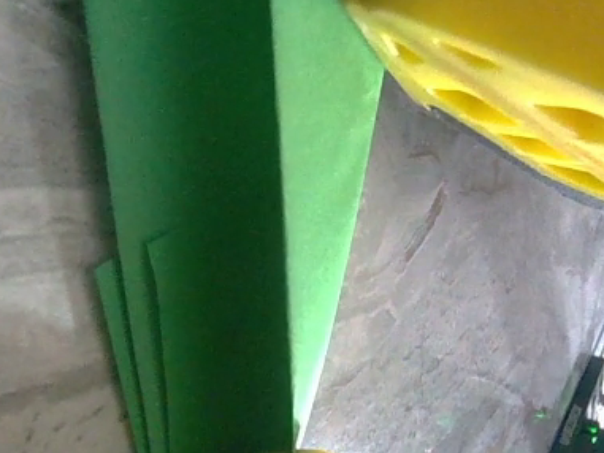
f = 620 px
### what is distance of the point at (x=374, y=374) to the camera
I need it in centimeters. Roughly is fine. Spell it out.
thirteen centimetres

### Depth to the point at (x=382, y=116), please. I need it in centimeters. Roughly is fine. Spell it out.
twelve centimetres

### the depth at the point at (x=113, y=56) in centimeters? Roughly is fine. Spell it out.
six centimetres

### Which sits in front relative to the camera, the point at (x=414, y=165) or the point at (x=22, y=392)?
the point at (x=22, y=392)

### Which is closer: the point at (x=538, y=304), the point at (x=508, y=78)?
the point at (x=508, y=78)

